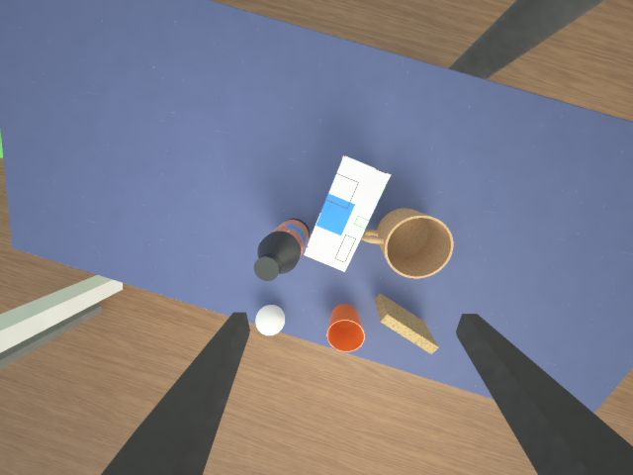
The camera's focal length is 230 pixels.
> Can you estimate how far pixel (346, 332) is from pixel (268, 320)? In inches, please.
6.2 inches.
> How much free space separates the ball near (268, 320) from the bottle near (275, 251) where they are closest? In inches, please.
4.6 inches.
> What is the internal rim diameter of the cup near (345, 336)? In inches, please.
2.5 inches.
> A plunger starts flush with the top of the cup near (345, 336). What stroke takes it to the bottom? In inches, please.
2.3 inches.
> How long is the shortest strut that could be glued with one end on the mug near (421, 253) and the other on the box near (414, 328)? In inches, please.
3.0 inches.
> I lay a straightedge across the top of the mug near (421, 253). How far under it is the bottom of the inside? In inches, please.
3.2 inches.
